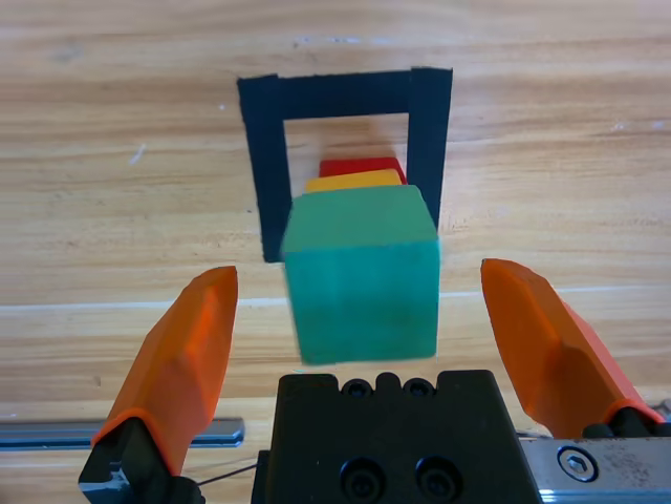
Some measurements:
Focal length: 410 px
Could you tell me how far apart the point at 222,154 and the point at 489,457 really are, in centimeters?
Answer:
19.1 cm or so.
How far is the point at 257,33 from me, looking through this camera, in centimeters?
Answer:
It's about 18.6 cm away.
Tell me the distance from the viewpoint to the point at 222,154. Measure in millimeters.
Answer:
Roughly 215 mm.
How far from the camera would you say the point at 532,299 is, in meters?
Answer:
The camera is 0.109 m from the point at 532,299.
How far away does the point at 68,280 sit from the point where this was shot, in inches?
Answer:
Maybe 10.1 in.
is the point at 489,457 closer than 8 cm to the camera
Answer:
yes
